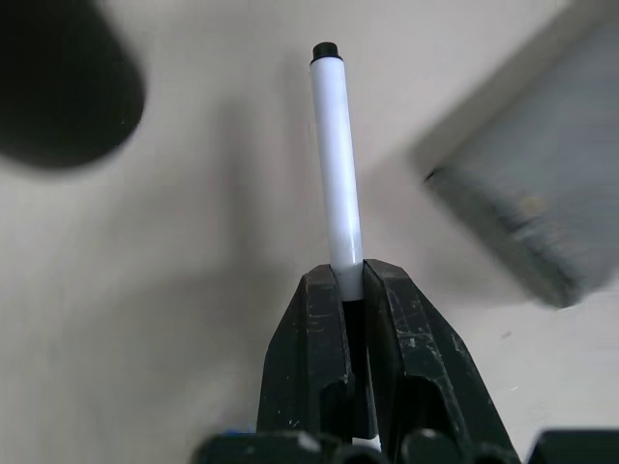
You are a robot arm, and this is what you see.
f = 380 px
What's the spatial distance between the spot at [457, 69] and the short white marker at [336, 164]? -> 81 mm
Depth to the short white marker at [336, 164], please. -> 97 mm
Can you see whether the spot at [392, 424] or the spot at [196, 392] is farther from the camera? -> the spot at [196, 392]
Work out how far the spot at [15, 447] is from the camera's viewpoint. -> 121 mm
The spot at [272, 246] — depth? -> 133 mm
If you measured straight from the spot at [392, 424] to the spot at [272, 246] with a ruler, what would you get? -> 79 mm
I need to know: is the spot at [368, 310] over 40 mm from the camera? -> yes
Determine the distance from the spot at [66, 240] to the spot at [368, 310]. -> 110 mm
